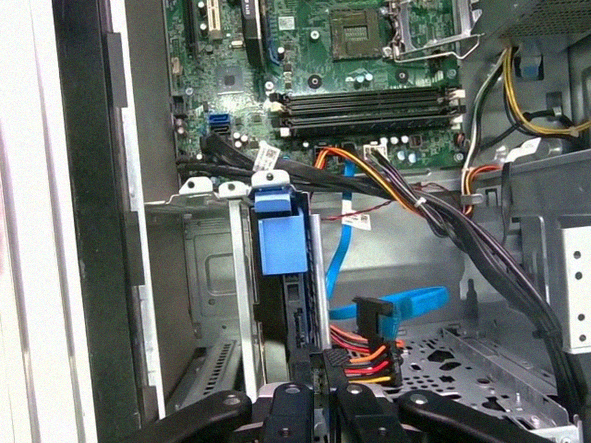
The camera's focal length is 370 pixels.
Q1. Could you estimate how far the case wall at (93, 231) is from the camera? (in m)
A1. around 0.149 m

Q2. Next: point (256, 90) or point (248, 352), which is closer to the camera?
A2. point (248, 352)

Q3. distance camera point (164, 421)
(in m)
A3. around 0.096 m

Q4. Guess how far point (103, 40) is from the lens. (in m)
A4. around 0.149 m

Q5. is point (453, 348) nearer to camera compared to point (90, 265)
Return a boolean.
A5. false

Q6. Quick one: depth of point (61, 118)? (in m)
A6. around 0.148 m

